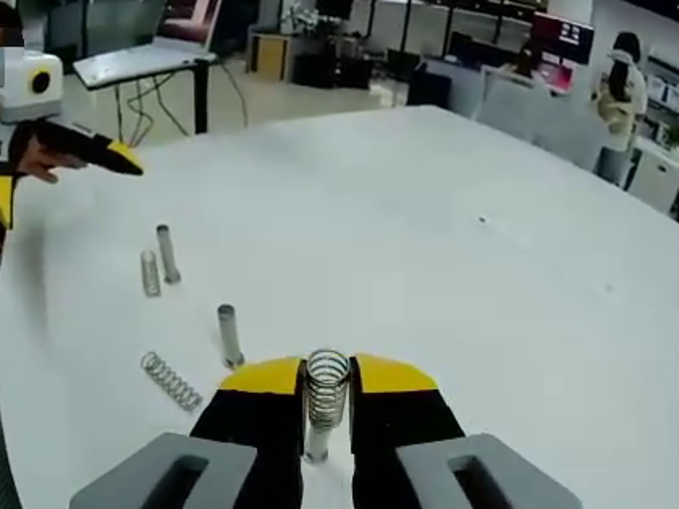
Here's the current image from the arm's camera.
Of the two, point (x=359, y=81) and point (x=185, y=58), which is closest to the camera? point (x=185, y=58)
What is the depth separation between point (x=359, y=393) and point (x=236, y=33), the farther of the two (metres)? 4.22 m
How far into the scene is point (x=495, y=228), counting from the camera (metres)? 0.46 m
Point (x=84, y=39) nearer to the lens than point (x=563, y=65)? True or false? false
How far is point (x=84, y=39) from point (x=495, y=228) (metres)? 5.49 m
